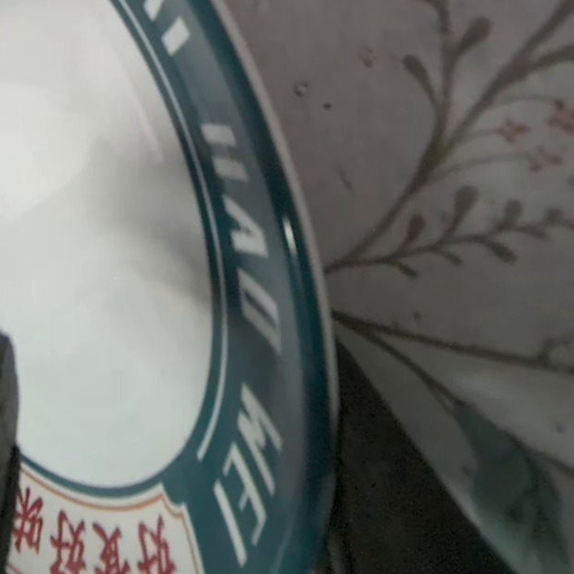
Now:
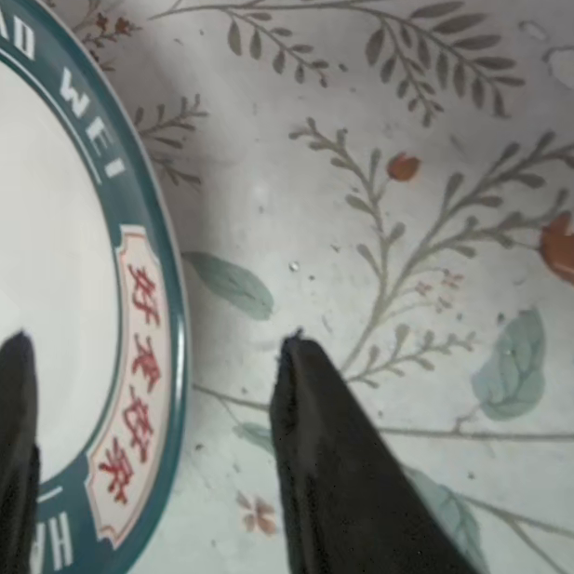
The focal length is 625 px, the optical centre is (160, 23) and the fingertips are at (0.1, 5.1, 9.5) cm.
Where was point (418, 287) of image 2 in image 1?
[502, 127]
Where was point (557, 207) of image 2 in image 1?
out of view
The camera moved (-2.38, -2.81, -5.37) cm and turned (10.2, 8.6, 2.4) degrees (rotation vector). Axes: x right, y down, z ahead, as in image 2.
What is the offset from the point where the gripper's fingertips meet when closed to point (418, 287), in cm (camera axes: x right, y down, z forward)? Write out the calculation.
Match in image 1: (502, 127)
Lens distortion: small, but non-square pixels can throw off triangulation
Depth by eye ≈ 13.4 cm
Right of the camera ≈ 5.5 cm
Down from the camera ≈ 5.3 cm
Offset = (right, down, depth) - fingertips = (5.5, 5.3, 13.4) - (0.1, 5.1, 9.5) = (5.4, 0.2, 3.9) cm
Would closing now pinch that exact spot? no
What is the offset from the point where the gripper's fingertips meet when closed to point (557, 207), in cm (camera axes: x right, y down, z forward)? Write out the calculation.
Match in image 1: out of view, so can't triangulate
Depth by eye ≈ 12.0 cm
Right of the camera ≈ 7.6 cm
Down from the camera ≈ 3.3 cm
Offset = (right, down, depth) - fingertips = (7.6, 3.3, 12.0) - (0.1, 5.1, 9.5) = (7.5, -1.8, 2.5) cm
Would closing now pinch that exact spot? no
